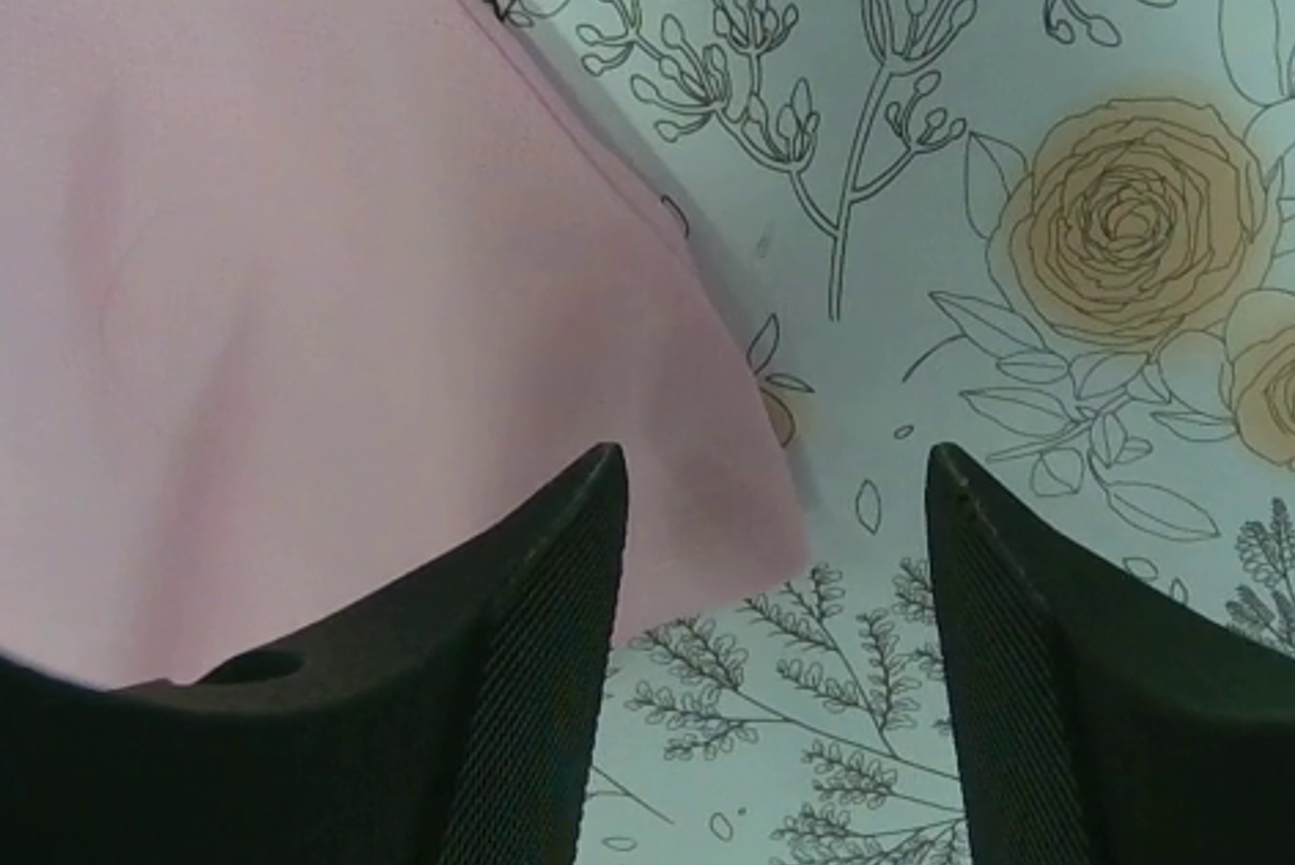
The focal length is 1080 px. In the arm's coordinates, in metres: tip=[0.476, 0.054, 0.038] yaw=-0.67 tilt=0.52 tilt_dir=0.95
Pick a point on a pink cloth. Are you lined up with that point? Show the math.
Pink cloth: pixel (278, 281)
Going straight down, the gripper lands at: (779, 395)
Offset right in the picture ≈ -0.080 m
Offset up in the picture ≈ 0.018 m
Picture right, in the arm's axes = (cos(yaw), sin(yaw)) = (cos(-0.67), sin(-0.67)) = (0.784, -0.621)
Picture up, in the arm's axes = (-sin(yaw), cos(yaw)) = (0.621, 0.784)
Move = offset right × picture right + offset up × picture up = -0.080 × (0.784, -0.621) + 0.018 × (0.621, 0.784) = (-0.052, 0.064) m
Target = tip + move = (0.476, 0.054) + (-0.052, 0.064) = (0.424, 0.118) m
Distance to move = √((-0.052)² + 0.064²) = 0.082 m
Lined up (within 0.02 m)? 0.082 ≥ 0.02, so no
